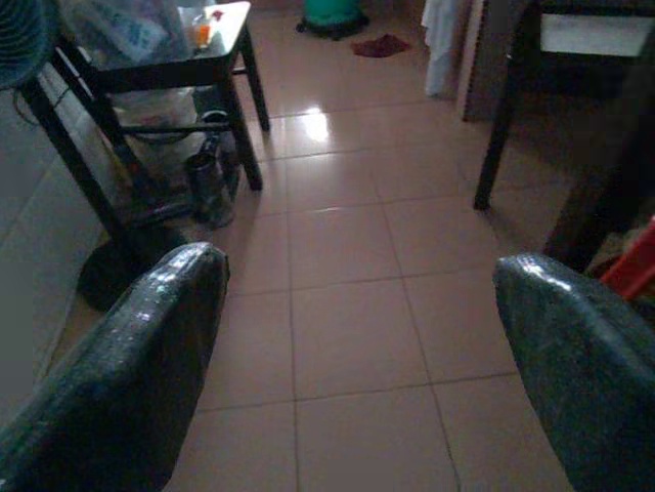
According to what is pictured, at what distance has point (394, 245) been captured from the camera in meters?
1.103

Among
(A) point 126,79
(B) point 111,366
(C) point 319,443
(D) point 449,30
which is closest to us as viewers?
(B) point 111,366

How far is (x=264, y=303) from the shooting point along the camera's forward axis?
1016 mm

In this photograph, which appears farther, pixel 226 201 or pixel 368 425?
pixel 226 201

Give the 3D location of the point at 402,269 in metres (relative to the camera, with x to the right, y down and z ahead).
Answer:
(0.191, 0.066, 1.047)

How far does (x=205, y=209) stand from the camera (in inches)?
45.71

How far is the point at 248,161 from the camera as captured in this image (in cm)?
123.4

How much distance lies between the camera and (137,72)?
3.312 feet

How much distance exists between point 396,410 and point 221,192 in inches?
28.29

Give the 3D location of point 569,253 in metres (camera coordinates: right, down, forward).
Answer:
(0.466, 0.021, 0.797)

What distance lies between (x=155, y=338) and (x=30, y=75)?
0.776m

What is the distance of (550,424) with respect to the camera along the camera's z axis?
0.256 feet

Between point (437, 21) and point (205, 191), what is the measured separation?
3.196 feet

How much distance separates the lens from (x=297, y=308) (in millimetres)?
998

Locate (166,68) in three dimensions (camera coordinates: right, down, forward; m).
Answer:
(-0.386, -0.420, 1.001)

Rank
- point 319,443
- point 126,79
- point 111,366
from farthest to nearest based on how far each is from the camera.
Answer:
point 126,79 → point 319,443 → point 111,366

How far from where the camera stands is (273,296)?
3.372ft

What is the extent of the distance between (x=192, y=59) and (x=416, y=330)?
0.818 meters

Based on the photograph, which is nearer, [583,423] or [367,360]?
[583,423]

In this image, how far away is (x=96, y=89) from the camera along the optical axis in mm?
1051

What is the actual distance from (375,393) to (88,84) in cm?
100.5

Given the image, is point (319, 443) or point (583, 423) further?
point (319, 443)

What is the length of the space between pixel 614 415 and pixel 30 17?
805 mm
